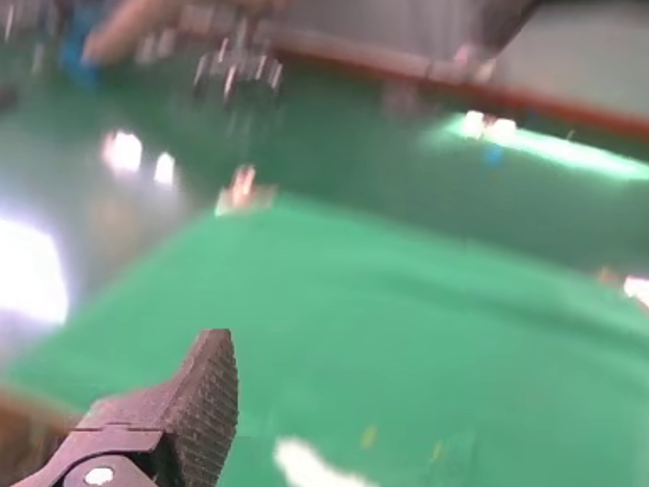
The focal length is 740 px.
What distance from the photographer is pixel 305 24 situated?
3226 millimetres

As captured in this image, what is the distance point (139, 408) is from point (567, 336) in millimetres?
629

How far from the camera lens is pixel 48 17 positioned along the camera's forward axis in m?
3.246

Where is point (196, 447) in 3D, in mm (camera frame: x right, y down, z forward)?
(-22, 36, 131)

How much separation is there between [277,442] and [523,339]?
260mm

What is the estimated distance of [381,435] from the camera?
1.924 feet

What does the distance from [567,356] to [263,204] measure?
1.234 feet

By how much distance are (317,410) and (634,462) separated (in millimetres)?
268

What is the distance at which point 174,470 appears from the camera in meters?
0.123

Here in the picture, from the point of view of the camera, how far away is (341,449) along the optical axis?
575mm

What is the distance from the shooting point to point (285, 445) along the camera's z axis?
1.890 feet

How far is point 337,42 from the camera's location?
10.440 ft

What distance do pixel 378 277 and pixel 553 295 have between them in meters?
0.184

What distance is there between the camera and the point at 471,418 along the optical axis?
60.5 centimetres

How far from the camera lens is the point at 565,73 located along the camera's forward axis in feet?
9.334

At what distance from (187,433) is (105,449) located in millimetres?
16

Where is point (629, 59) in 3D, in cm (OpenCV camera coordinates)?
(115.3, -69.6, 270.4)

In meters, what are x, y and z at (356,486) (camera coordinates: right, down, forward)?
(0.025, 0.185, 0.546)
